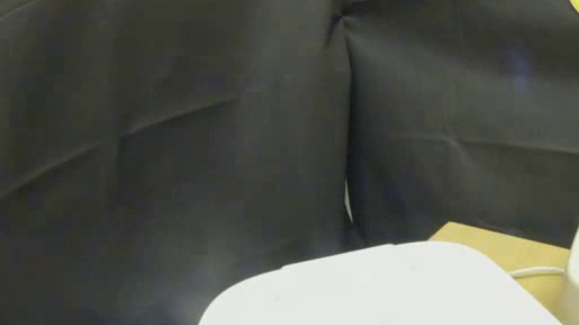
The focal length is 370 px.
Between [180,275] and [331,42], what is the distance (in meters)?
0.678

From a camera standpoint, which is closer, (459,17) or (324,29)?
(459,17)

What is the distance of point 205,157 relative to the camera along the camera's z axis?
734mm

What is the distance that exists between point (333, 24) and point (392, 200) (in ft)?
1.760

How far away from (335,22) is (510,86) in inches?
18.00

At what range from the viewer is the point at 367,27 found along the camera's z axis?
813 mm

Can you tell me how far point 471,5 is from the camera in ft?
2.019

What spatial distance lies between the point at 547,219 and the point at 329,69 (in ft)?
2.091

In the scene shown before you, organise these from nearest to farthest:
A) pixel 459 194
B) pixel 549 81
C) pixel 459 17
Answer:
pixel 549 81 < pixel 459 17 < pixel 459 194

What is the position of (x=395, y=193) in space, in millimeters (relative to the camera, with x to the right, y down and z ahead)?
(268, 88, 883)

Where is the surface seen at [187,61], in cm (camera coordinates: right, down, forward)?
(-22.0, -23.3, 69.4)

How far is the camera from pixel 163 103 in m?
0.681

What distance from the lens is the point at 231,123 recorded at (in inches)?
29.68

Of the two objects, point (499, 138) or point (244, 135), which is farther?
point (244, 135)

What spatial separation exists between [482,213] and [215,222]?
59.2 cm

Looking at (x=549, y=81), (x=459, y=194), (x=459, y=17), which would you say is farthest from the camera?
(x=459, y=194)

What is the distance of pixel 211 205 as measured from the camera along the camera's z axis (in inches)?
29.34

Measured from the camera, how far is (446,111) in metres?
0.719

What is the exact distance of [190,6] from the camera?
2.214 feet

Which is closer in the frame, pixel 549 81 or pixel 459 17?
pixel 549 81

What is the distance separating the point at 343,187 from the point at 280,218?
188mm

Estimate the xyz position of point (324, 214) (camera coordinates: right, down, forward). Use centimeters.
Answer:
(8.5, 14.6, 87.6)

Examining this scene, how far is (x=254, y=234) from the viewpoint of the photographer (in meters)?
0.795
